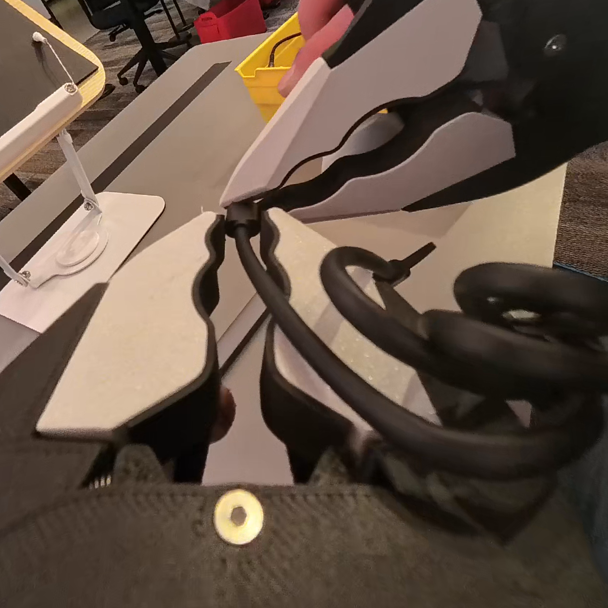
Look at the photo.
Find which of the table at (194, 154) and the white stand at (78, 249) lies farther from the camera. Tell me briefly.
The table, by depth.
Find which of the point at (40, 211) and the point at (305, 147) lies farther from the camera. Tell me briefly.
The point at (40, 211), by depth.
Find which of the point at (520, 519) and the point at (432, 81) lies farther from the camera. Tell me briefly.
The point at (432, 81), by depth.
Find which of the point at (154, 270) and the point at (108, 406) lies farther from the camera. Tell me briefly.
The point at (154, 270), by depth.
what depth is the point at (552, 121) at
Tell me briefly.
That's 13.3 centimetres.
